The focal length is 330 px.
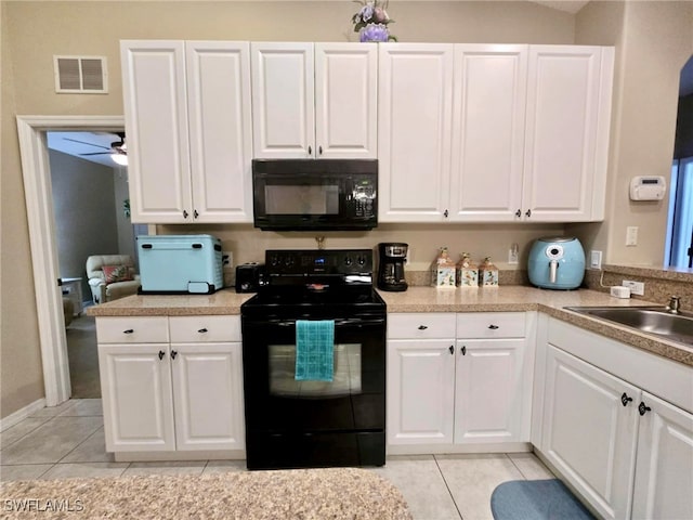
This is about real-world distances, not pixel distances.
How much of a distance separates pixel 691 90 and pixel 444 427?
463 centimetres

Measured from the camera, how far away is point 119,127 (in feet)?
7.62

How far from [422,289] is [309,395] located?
1.02 m

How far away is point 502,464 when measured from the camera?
1.91 m

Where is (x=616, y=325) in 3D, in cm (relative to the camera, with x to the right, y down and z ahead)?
(117, 28, 141)

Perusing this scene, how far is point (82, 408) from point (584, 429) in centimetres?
332

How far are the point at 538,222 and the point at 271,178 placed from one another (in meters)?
1.87

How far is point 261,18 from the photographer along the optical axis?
2.29 meters

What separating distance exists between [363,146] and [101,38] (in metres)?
2.03

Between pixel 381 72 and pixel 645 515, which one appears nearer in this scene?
pixel 645 515

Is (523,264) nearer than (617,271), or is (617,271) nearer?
(617,271)

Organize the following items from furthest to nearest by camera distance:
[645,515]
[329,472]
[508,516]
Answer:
[508,516]
[645,515]
[329,472]

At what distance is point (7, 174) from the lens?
2.27 meters

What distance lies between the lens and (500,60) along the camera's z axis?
2.01 metres

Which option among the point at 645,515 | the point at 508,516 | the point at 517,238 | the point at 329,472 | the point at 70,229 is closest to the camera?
the point at 329,472

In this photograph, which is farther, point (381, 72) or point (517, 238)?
point (517, 238)

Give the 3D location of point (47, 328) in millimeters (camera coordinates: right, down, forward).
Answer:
(-2270, 521, 2469)

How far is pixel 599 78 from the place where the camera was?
80.0 inches

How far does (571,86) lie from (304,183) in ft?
5.82

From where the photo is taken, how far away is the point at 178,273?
2057 millimetres

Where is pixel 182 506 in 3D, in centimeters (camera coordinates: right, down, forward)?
(-25, 37, 49)

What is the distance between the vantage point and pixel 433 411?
1.90 m

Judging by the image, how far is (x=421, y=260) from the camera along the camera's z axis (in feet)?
8.04
